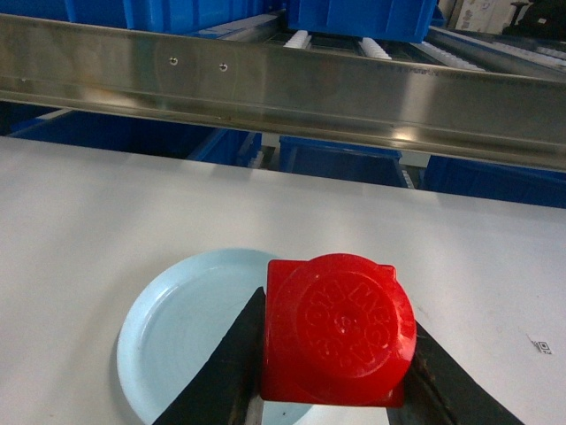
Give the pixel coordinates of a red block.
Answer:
[338, 330]

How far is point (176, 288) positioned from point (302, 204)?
199 millimetres

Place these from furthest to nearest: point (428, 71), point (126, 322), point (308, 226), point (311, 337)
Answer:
point (308, 226) > point (428, 71) > point (126, 322) > point (311, 337)

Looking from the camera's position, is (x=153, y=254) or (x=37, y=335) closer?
(x=37, y=335)

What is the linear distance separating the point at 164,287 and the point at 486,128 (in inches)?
15.64

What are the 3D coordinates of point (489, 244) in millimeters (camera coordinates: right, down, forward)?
(251, 32, 443)

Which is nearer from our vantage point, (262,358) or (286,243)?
(262,358)

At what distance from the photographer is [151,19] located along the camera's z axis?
387 millimetres

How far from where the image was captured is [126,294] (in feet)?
1.123

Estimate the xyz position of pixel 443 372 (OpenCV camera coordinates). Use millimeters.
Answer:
(30, 30, 69)

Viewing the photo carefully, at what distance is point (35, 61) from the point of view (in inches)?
16.31

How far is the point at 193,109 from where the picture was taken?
1.428 feet

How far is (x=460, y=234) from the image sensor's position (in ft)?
1.487

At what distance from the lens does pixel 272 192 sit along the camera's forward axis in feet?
1.593

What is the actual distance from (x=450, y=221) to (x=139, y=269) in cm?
38.9

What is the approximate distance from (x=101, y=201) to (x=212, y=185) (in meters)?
0.141

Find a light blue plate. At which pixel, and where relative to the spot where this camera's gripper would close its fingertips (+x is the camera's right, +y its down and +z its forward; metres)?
[181,328], offset (-0.106, 0.076, 0.215)

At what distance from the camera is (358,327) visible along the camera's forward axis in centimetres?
6.7

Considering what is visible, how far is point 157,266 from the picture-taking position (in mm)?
371

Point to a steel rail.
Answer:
[283, 84]
